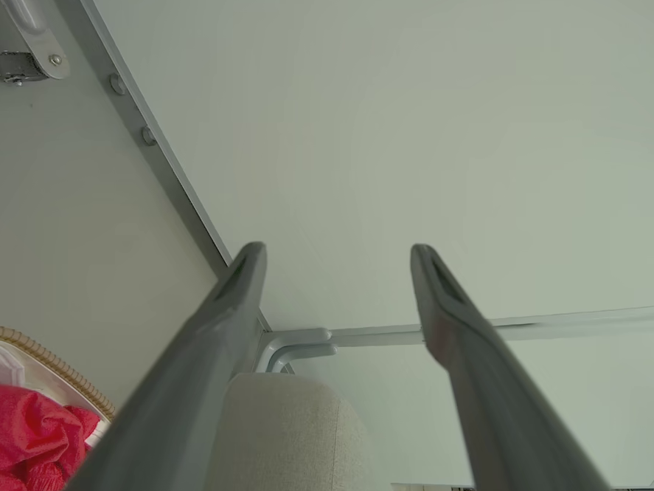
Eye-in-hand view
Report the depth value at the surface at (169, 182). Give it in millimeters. 757 millimeters
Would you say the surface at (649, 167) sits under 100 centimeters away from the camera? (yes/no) yes
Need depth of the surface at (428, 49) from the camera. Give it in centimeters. 49.5 centimeters
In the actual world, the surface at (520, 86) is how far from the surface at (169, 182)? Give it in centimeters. 67.1 centimeters
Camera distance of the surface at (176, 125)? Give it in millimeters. 619 millimeters
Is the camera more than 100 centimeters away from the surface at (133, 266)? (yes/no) no
